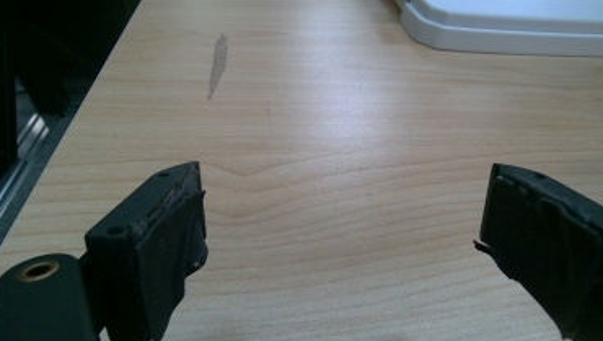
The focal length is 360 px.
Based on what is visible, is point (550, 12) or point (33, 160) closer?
point (550, 12)

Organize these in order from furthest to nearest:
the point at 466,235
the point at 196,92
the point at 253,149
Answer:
the point at 196,92
the point at 253,149
the point at 466,235

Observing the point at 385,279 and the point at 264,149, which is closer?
the point at 385,279

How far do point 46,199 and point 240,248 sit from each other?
86 millimetres

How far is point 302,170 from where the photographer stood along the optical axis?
6.80 inches

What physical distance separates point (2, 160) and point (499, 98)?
1.57 m

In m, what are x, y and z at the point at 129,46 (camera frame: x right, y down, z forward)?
(-0.123, -0.088, 0.255)

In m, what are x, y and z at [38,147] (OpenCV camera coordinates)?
(-1.019, -0.088, 1.381)

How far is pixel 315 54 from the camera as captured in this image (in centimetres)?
26.7

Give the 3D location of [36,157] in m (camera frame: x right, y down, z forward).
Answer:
(-0.993, -0.049, 1.337)

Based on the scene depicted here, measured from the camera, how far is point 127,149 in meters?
0.18

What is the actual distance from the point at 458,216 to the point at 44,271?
0.495 ft

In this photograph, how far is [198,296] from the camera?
0.403ft

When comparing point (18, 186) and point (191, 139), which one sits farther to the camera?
point (18, 186)

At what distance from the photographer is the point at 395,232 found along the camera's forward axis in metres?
0.15

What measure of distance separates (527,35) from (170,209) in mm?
328

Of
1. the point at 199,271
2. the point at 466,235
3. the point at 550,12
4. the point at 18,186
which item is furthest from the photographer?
the point at 18,186

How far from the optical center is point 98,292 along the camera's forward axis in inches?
2.53

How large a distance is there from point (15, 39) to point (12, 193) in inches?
22.20

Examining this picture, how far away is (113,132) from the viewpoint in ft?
0.60

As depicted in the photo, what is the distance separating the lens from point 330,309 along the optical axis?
12.2 centimetres

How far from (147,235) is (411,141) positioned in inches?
6.37

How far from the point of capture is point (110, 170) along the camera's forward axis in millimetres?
164
